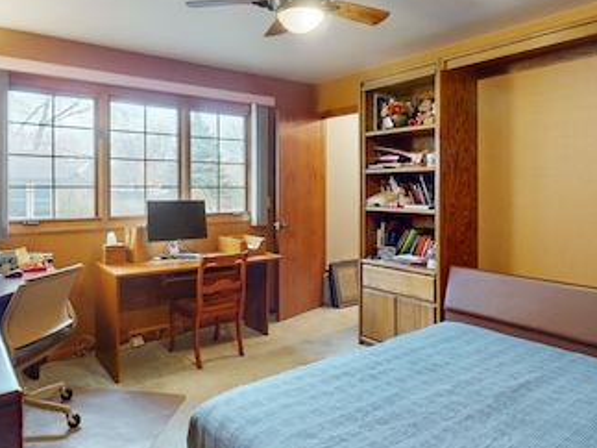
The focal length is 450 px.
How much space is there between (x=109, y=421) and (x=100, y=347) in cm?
92

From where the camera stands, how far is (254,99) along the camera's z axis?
163 inches

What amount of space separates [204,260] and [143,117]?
140 centimetres

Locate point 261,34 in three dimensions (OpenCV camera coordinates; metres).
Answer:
(-0.27, -1.36, 3.12)

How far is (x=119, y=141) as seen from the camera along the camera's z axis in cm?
358

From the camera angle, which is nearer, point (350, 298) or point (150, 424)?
point (150, 424)

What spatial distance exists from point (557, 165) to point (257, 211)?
2.43 m

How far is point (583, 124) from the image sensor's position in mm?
2922

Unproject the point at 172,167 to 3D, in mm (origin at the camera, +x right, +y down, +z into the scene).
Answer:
(-1119, -509, 3899)

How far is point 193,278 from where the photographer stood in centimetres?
379

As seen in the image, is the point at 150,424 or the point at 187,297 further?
the point at 187,297

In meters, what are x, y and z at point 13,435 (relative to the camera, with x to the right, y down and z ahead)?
(-0.76, 0.56, 1.22)

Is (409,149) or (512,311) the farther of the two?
(409,149)

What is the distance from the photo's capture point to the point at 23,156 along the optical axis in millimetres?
3184

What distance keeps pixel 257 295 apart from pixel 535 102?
2642 millimetres

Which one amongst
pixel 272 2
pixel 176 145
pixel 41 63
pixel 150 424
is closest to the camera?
pixel 272 2

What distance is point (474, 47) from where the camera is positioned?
3.32 meters

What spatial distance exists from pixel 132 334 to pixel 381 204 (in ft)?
7.56

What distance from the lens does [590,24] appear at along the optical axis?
255cm

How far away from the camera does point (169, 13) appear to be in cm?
271

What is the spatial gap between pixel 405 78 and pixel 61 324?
2.88m

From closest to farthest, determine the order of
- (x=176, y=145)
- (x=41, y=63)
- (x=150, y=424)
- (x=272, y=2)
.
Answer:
(x=272, y=2)
(x=150, y=424)
(x=41, y=63)
(x=176, y=145)

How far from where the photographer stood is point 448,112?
3.24 metres
